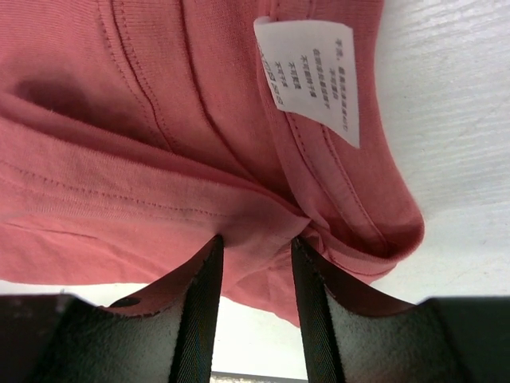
If I pad the canvas so the cloth at (147, 143) ends up centred, which side needs no padding, right or left?
Answer:
right
Imagine wiping the image blank with a sideways stroke beginning at the left border. Does the cloth at (147, 143) vanish ahead of the centre point?
Answer:
yes
